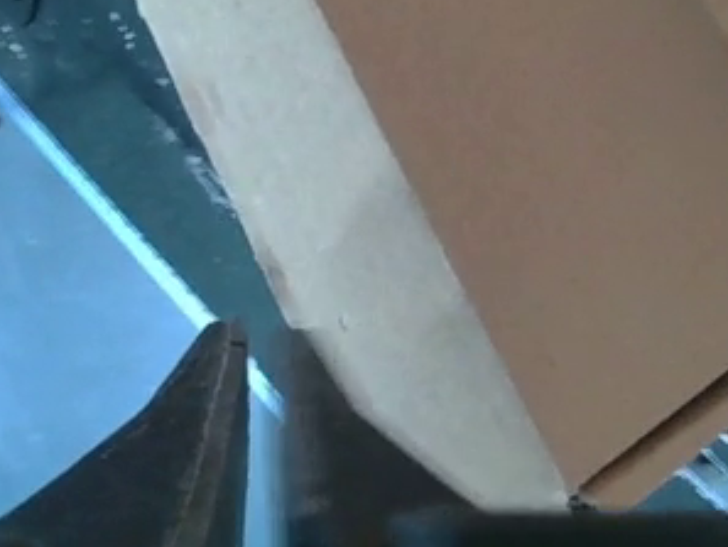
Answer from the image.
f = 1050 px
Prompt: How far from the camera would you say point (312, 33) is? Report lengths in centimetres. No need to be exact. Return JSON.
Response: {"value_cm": 17}

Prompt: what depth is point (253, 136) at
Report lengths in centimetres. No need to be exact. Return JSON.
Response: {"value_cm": 18}

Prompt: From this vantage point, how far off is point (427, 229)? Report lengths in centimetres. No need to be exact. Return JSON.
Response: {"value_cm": 17}

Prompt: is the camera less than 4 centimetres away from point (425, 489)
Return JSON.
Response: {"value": false}

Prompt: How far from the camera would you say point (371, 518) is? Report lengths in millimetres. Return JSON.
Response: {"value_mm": 78}

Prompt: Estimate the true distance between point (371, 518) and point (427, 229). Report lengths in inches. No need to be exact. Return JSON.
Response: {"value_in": 4}

